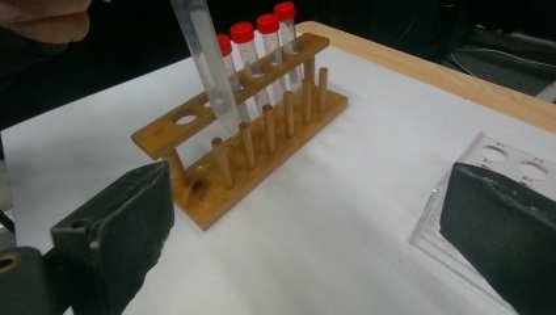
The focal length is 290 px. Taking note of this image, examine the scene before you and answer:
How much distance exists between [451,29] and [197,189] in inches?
64.16

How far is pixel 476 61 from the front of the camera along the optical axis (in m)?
1.59

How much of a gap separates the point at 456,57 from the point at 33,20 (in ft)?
6.39

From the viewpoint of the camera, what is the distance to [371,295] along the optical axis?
213 millimetres

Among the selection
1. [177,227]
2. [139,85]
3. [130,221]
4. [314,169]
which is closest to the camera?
[130,221]

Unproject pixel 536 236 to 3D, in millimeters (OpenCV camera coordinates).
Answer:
(55, 17, 60)

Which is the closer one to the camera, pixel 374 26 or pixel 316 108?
pixel 316 108

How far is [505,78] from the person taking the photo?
1446mm

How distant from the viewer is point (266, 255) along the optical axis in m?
0.24

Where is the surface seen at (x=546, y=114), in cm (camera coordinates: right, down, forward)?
(34.4, -5.4, 36.3)

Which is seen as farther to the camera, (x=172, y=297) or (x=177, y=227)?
(x=177, y=227)

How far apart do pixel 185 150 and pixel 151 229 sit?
11.19 inches

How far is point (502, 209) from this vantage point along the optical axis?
0.07 meters

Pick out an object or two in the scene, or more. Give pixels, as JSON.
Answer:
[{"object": "wooden rack", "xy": [243, 148]}]

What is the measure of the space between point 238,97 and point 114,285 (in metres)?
0.22

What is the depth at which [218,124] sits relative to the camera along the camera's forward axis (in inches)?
14.76

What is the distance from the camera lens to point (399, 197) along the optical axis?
272 mm

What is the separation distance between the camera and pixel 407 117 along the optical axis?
0.35 m
